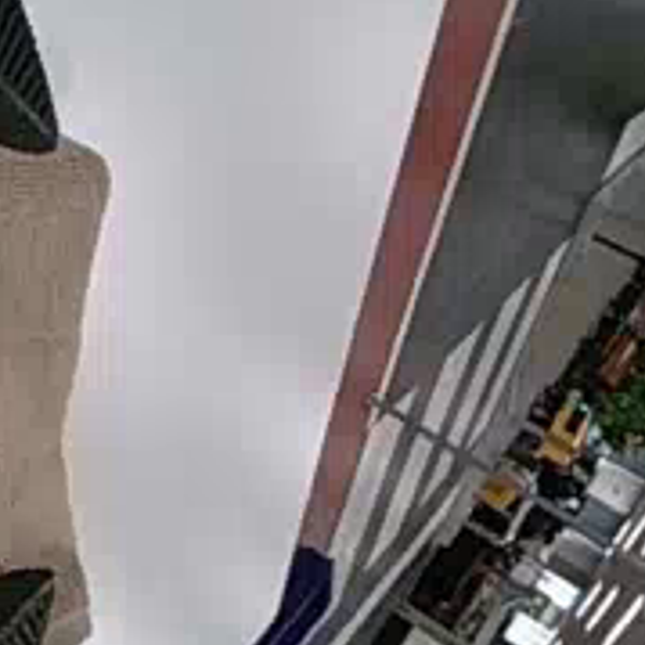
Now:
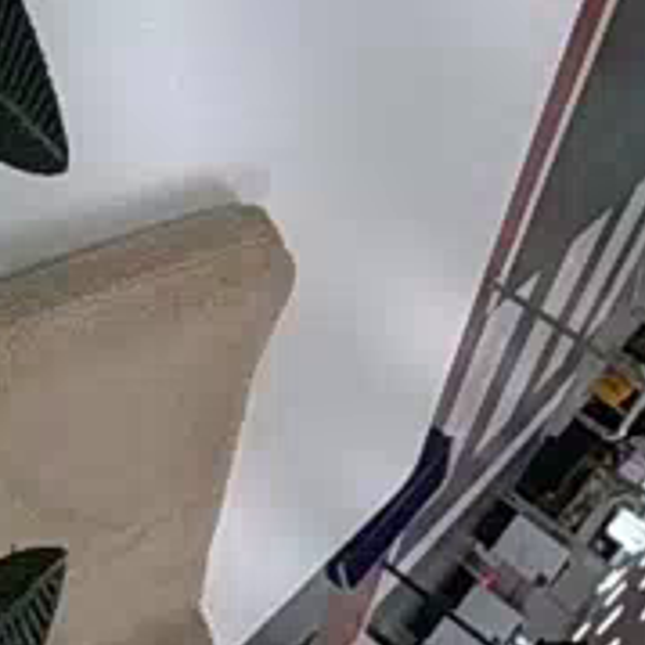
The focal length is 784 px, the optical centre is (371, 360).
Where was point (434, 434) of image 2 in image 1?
[308, 559]
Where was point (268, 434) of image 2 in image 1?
[96, 605]
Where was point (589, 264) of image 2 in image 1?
[464, 379]
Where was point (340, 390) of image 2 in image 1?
[178, 550]
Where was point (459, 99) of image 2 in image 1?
[276, 271]
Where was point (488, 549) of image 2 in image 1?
out of view
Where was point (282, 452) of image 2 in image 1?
[116, 620]
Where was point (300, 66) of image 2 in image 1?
[95, 265]
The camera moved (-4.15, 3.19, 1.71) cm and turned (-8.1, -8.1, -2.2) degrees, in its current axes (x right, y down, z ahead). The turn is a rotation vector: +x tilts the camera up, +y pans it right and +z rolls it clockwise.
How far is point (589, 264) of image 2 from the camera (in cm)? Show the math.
In image 1: (464, 379)
Lens distortion: small
Without the rotation = (464, 379) rotated by (8.1, 8.1, 2.2) degrees = (582, 272)
Shift in y = 272 - 264 = 8 px, too small to triangulate
Depth by eye ≈ 547.2 cm
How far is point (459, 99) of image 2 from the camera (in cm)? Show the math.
In image 1: (276, 271)
Lens distortion: small
Without the rotation = (276, 271) rotated by (8.1, 8.1, 2.2) degrees = (392, 155)
Shift in x = 392 - 459 = -67 px
Pixels from centre = 392 - 371 = 21 px
Depth = (focal length · move right - pixels from centre · move ahead) / shift = (784 · (-4.15) - 21 · 1.71) / (-67) = (-3253.6 - 35.91) / (-67) = -3289.51 / (-67) = 49.1 cm
